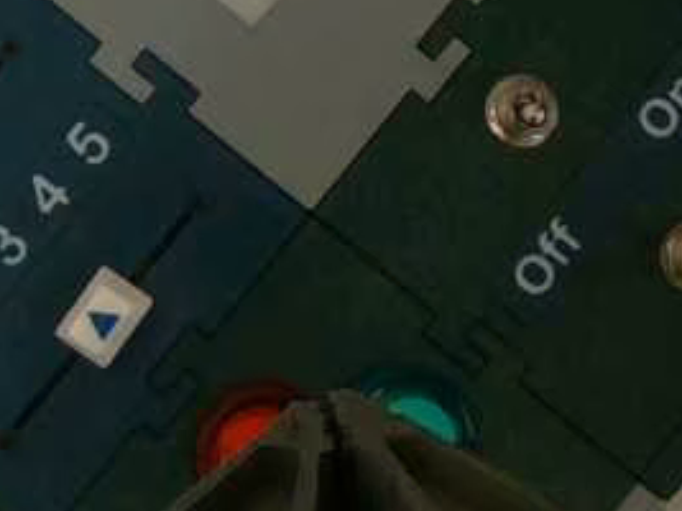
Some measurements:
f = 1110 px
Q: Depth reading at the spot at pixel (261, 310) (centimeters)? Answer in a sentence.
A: The camera's distance to the spot at pixel (261, 310) comes out to 25.2 cm.
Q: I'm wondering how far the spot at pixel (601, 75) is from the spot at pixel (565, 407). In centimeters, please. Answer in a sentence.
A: From the spot at pixel (565, 407) to the spot at pixel (601, 75) it is 7.8 cm.
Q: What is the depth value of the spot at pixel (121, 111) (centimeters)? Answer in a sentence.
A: The photo places the spot at pixel (121, 111) at a depth of 24.8 cm.
